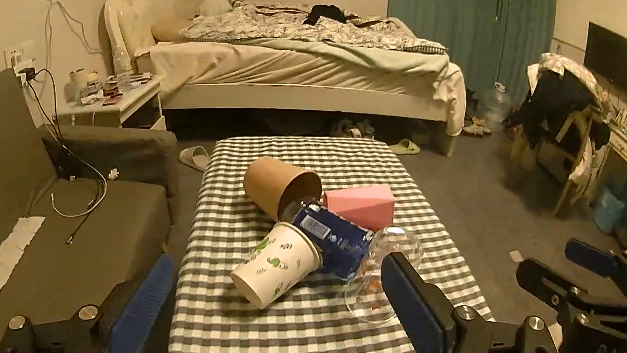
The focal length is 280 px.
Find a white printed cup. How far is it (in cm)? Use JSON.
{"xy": [285, 257], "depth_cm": 28.6}
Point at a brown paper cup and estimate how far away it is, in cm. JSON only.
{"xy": [272, 182], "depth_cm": 37.2}
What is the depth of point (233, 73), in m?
1.413
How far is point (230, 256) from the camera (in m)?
0.356
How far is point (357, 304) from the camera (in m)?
0.291
